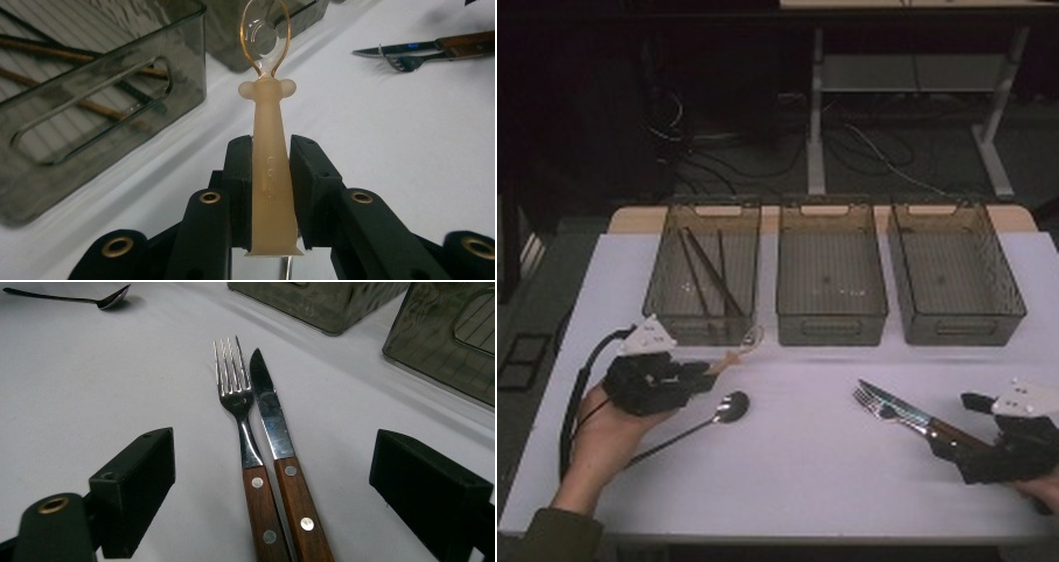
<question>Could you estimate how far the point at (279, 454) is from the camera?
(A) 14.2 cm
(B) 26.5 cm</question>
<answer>A</answer>
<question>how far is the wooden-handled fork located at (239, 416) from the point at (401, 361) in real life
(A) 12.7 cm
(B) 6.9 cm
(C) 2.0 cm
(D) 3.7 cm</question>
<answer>A</answer>
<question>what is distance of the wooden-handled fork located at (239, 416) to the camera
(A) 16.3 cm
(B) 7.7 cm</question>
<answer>A</answer>
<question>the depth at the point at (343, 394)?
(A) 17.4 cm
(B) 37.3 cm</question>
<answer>A</answer>
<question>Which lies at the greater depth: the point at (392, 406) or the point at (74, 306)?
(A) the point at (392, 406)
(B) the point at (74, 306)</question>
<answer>B</answer>
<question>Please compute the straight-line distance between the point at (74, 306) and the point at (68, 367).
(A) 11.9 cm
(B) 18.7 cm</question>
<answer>A</answer>
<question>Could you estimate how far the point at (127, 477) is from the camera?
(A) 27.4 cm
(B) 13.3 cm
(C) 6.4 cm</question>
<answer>C</answer>
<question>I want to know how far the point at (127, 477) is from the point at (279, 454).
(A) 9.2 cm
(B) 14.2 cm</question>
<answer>A</answer>
